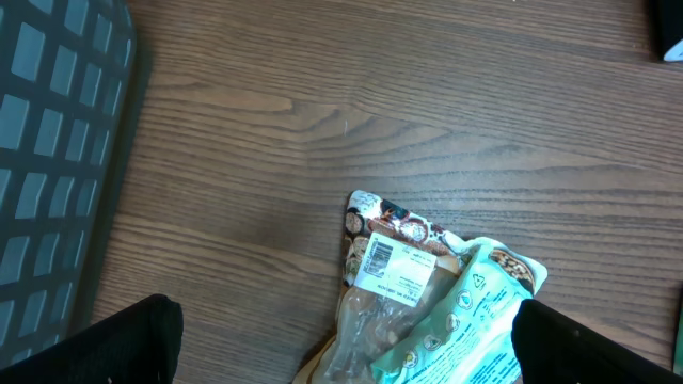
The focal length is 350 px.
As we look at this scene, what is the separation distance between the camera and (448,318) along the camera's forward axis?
0.226 metres

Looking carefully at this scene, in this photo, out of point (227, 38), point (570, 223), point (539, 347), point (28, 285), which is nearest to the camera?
point (539, 347)

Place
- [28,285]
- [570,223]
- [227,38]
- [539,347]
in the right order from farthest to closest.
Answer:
[227,38] > [570,223] > [28,285] > [539,347]

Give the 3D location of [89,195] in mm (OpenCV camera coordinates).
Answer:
(-175, 2, 237)

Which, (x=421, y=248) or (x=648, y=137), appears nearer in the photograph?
(x=421, y=248)

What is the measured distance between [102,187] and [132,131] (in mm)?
61

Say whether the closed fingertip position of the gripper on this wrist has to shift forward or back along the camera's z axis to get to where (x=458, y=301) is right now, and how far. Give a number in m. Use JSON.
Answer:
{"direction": "forward", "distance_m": 0.135}

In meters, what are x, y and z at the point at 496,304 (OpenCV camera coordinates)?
(0.104, 0.075, 0.233)

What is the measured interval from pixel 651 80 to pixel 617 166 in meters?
0.076

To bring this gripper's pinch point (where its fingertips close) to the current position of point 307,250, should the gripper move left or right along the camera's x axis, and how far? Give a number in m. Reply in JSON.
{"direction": "left", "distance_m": 0.028}

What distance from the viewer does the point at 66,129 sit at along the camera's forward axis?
20.3cm

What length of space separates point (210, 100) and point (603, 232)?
0.333m

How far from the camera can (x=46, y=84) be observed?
0.600 feet

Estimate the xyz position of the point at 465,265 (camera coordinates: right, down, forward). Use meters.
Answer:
(0.086, 0.051, 0.245)

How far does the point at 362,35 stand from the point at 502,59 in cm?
11.6

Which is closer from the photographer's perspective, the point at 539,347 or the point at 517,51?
the point at 539,347

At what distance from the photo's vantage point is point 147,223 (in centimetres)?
28.6

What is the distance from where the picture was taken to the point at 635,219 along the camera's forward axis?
0.268 m

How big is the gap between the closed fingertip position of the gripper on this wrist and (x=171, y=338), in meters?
0.048

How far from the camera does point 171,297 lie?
28.1 cm

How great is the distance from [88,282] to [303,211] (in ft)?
0.603

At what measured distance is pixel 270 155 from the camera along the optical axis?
284mm

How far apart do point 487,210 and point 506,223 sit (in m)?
0.018

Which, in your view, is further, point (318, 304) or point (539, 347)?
point (318, 304)

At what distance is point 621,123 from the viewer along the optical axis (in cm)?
27.3

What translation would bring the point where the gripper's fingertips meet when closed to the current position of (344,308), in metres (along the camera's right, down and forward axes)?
(0.001, 0.046, 0.145)

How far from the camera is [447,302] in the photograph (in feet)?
0.765
